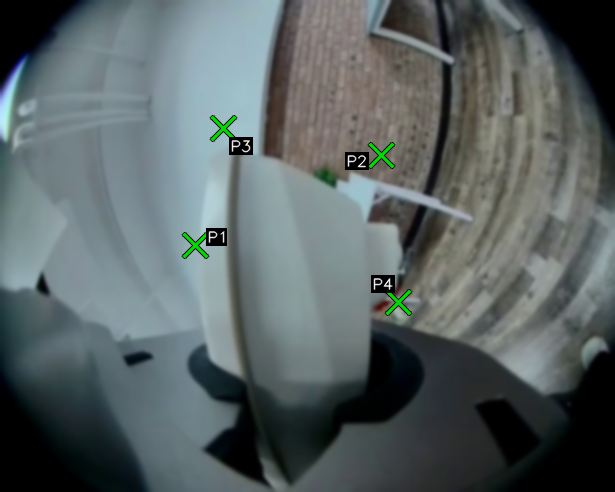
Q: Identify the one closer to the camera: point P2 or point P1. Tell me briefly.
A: It's point P2.
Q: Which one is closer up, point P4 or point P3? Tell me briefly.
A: Point P3 is the nearer one.
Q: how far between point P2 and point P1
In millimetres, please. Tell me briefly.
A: 2031 mm
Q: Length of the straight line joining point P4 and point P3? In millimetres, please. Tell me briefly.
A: ~2096 mm
